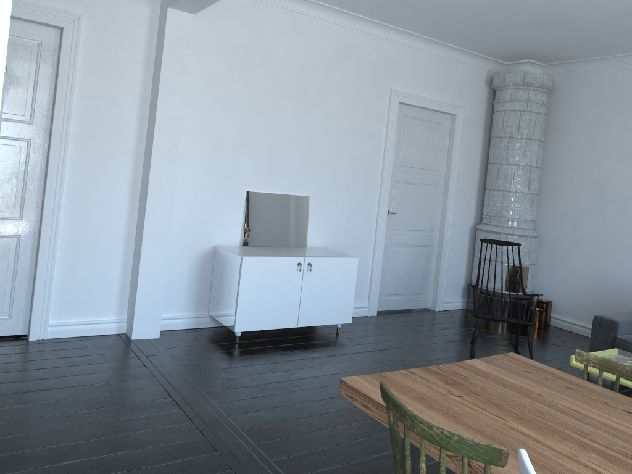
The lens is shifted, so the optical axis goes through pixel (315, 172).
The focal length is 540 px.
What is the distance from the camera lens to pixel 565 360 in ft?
16.4

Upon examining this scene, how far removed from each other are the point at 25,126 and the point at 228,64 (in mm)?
1714

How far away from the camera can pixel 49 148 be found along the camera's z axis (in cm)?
409

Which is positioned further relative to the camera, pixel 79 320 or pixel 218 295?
pixel 218 295

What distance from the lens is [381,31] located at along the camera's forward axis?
5765mm

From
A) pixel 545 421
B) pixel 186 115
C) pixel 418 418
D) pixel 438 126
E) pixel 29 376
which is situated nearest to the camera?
pixel 418 418

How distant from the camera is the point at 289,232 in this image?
5239 millimetres

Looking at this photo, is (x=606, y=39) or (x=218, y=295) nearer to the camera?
(x=218, y=295)

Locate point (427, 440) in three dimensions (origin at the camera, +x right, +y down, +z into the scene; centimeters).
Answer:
(30, 73, 147)

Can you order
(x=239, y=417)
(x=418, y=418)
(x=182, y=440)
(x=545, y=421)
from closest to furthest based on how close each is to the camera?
(x=418, y=418) → (x=545, y=421) → (x=182, y=440) → (x=239, y=417)

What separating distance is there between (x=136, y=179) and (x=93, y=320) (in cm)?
116

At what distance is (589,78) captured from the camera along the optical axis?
627 cm

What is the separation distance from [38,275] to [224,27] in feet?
8.26

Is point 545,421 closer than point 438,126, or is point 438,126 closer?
point 545,421

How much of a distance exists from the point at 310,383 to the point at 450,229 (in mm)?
3277

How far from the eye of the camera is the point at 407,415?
5.03ft

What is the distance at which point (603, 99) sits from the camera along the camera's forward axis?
6105 mm

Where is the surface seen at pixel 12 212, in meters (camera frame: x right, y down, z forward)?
(-2.24, 0.29, 4.01)

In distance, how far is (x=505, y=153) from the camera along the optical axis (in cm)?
639

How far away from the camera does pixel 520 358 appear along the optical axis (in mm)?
2469

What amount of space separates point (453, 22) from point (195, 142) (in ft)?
9.13

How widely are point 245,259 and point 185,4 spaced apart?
206cm

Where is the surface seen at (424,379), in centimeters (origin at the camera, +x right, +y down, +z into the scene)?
(42, 80, 209)
